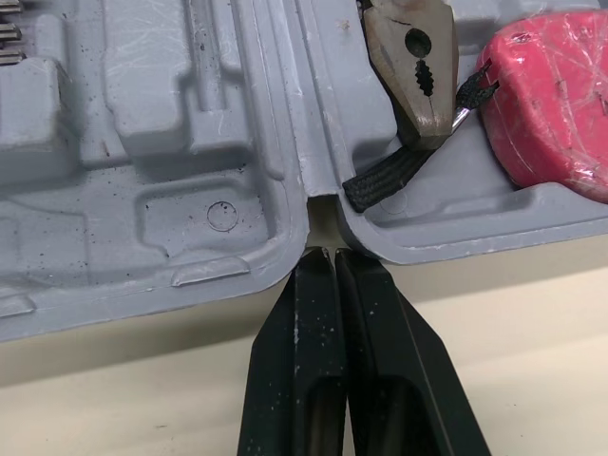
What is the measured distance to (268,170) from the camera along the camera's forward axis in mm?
83

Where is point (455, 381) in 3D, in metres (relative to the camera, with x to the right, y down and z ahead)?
(0.025, 0.024, 0.060)

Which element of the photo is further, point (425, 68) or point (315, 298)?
point (425, 68)

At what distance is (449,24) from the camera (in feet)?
0.34

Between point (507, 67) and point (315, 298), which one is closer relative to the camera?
point (315, 298)

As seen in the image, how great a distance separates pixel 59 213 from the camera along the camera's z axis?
9.0cm

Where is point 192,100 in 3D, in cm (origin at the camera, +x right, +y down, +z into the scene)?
(-2.8, -3.2, 9.1)

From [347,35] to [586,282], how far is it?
3.75 inches

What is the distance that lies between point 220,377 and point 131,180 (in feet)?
0.17

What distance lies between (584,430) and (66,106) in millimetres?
154

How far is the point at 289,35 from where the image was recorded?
0.305 ft

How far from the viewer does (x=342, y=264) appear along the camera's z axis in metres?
0.09

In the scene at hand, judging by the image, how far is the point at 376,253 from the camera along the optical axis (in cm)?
8.0

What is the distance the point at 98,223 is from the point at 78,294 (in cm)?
2.6

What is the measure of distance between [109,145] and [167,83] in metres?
0.02

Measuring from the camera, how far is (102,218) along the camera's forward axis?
3.55 inches

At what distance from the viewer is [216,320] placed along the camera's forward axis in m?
0.09

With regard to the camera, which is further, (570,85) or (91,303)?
(570,85)

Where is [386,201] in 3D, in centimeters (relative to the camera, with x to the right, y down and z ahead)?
(2.2, -0.8, 9.8)

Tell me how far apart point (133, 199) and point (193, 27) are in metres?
0.05

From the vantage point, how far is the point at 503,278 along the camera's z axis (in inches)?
3.98
